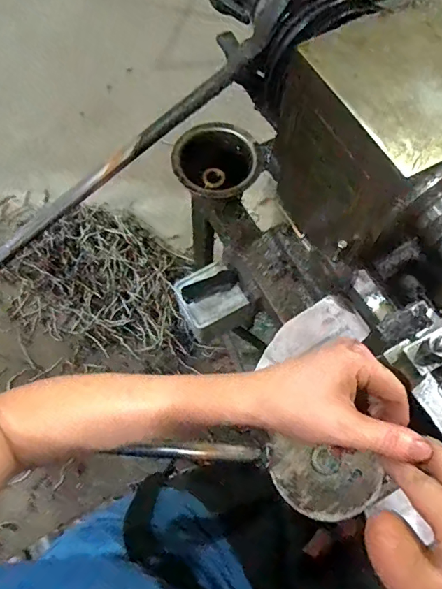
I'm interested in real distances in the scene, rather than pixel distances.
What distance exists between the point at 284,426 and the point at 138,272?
1.08 metres

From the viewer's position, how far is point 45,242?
134.5 cm

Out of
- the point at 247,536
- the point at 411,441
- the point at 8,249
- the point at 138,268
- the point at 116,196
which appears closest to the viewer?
the point at 411,441

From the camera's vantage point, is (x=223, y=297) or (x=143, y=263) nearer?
(x=223, y=297)

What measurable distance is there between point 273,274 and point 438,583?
0.48 meters

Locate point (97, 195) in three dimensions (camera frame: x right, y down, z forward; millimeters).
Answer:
(-404, -323, 1457)

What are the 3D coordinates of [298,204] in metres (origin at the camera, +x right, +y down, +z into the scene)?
(0.097, -0.113, 0.567)

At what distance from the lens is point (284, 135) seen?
52.6 cm

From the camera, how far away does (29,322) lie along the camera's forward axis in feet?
4.50

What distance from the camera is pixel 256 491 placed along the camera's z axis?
0.58 meters

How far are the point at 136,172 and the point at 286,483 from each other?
1.27m

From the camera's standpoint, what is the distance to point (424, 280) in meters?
0.58

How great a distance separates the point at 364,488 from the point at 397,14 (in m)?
0.46

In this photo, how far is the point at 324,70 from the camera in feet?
1.34

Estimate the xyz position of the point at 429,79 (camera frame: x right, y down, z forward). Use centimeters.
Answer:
(18.7, -19.4, 41.2)

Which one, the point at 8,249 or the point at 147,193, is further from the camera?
the point at 147,193

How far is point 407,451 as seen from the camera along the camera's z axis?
27.5 centimetres

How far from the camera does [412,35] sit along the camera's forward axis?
44.1cm

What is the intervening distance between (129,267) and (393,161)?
1007 mm

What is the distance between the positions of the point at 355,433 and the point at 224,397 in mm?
88

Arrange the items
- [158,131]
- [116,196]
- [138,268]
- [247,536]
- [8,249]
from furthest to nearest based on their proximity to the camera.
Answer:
[116,196], [138,268], [247,536], [158,131], [8,249]

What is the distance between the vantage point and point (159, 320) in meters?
1.33

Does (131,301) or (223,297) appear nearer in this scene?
(223,297)
